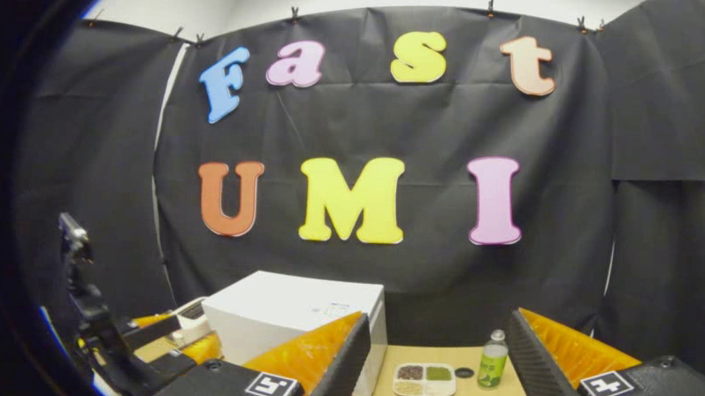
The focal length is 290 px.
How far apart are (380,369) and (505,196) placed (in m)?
0.703

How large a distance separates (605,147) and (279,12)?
1441 millimetres

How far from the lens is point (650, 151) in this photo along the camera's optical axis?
44.5 cm

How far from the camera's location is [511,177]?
77.1 centimetres

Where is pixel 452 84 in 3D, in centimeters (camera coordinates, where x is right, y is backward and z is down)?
(31.0, -83.3, -43.8)

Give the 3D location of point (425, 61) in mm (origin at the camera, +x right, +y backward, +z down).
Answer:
(220, -860, -545)

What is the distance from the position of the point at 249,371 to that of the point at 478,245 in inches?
33.68

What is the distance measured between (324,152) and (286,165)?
14.7cm

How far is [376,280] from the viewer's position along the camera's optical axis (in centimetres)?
91.3

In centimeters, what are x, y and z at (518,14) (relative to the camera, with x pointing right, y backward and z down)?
(56.3, -73.1, -83.3)

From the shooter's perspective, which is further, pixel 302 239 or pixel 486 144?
pixel 302 239

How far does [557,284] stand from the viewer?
0.718 m

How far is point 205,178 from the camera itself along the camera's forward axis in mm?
1052

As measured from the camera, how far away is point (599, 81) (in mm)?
624

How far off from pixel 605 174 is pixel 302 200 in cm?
104.4

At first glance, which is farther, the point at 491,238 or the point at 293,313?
the point at 491,238

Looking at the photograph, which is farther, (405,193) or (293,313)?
(405,193)

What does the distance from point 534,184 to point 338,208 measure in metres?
0.646

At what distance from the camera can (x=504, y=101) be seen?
2.528 ft

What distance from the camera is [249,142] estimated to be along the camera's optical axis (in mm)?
1007

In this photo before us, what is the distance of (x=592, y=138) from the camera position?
26.04 inches
